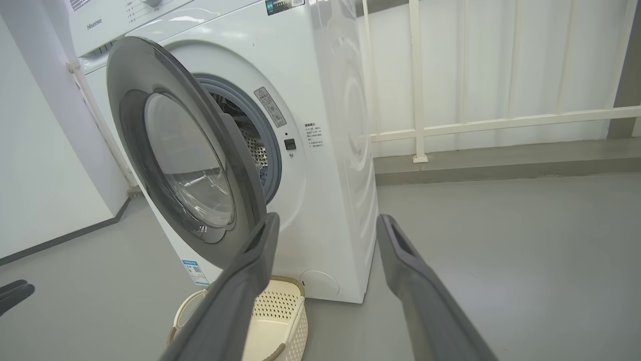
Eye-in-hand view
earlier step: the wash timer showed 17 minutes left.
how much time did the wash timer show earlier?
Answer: 17 minutes
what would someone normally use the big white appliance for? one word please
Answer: laundry
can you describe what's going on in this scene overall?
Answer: a white front-loading machine stands on a smooth grey floor with its round door hanging open, and a cream basket sits in front of it. there's a white railing off to the right, with pale walls around. two dark gripper fingers reach in from the bottom of the view.
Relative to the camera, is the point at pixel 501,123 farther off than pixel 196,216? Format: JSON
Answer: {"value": true}
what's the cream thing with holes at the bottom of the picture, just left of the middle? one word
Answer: basket
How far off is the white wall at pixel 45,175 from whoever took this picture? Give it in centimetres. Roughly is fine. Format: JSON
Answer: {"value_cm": 142}
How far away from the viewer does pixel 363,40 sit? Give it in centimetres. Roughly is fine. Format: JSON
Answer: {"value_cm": 106}
